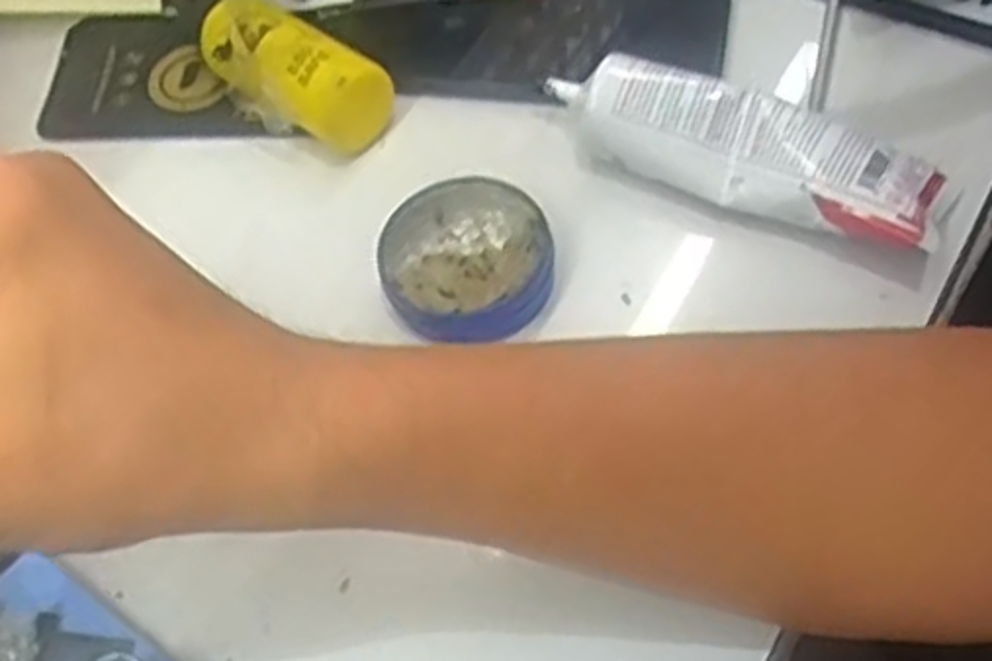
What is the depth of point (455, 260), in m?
0.42
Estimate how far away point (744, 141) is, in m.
0.41
